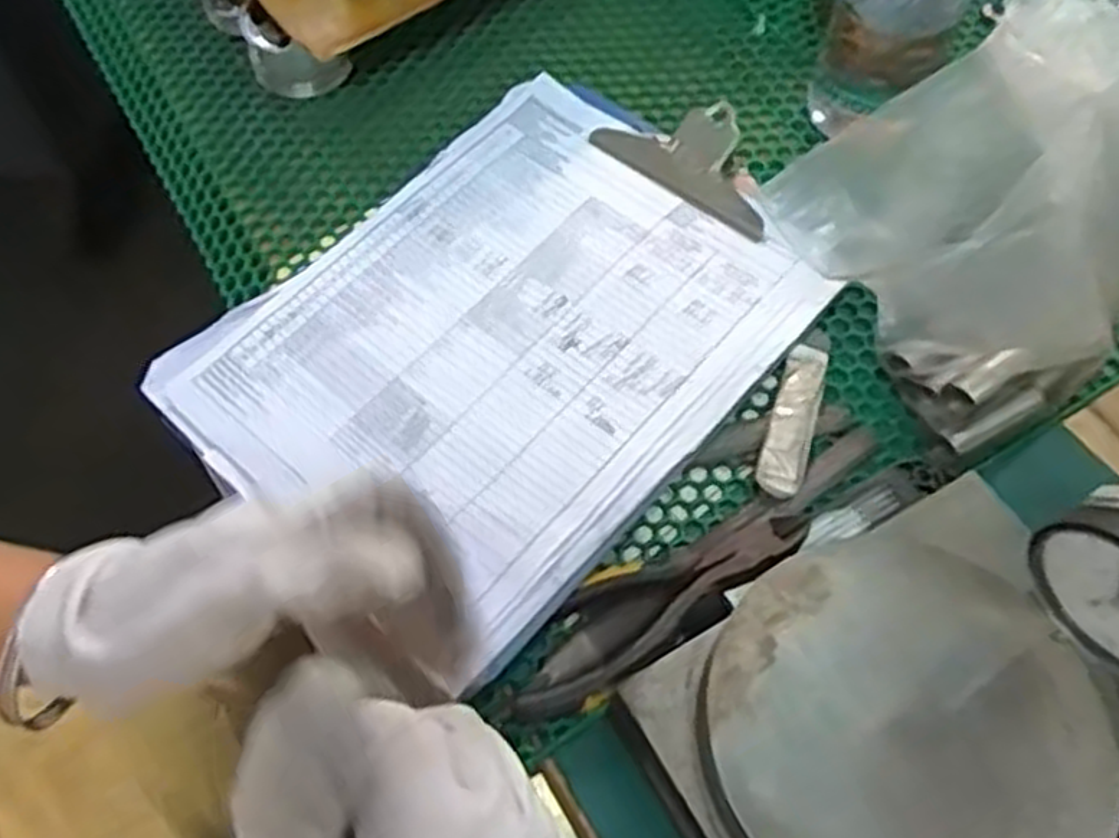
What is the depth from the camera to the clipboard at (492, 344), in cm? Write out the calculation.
Opposite edges: (586, 101), (236, 495)
Physical span across the line of sight: about 27.7 cm
Apparent span = sqrt((586 - 236)^2 + (495 - 101)^2) = 527 px
Focal length: about 1020 px
Distance from the camera = focal length * physical span / apparent span = 1020 * 27.7 / 527 = 53.6 cm
